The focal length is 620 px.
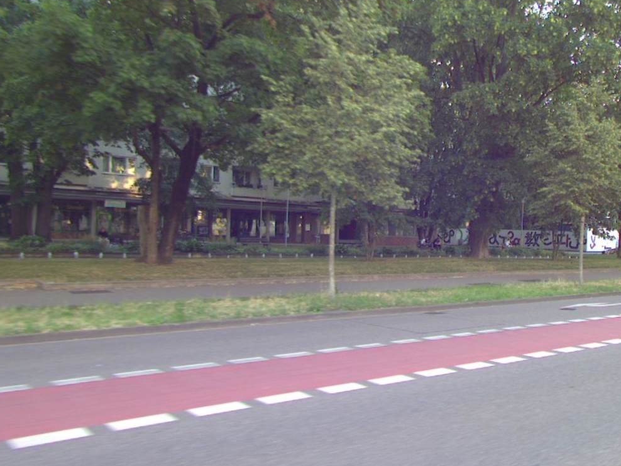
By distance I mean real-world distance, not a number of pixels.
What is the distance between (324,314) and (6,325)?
18.2 ft

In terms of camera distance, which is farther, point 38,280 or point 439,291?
point 439,291

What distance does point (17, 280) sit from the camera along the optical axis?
1585cm

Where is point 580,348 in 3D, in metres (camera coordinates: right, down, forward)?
(3.90, 1.60, 8.67)

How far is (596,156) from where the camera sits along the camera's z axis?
19.6 m

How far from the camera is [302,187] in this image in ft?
52.0

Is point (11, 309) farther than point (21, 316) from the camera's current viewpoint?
Yes

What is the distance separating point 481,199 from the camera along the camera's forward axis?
81.8 feet

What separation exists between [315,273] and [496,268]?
345 inches

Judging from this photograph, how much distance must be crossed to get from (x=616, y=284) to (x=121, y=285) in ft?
49.9

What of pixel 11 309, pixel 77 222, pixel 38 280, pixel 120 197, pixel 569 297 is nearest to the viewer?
pixel 11 309

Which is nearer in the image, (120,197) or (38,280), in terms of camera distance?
(38,280)

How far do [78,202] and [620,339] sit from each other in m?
50.2

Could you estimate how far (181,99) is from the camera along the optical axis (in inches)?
609

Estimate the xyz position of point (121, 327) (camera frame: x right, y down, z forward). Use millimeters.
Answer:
(-3010, 1460, 10359)

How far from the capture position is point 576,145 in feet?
65.6

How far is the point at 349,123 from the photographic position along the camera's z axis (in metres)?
13.6

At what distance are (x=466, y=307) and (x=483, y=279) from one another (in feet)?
24.5

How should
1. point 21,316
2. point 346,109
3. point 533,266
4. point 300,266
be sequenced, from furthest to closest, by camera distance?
1. point 533,266
2. point 300,266
3. point 346,109
4. point 21,316

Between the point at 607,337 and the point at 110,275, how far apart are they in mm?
12299

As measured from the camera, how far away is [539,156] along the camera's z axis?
21.2 metres

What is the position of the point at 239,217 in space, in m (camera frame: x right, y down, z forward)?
(-6.82, -1.46, 62.18)

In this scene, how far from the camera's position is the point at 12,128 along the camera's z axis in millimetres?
21270
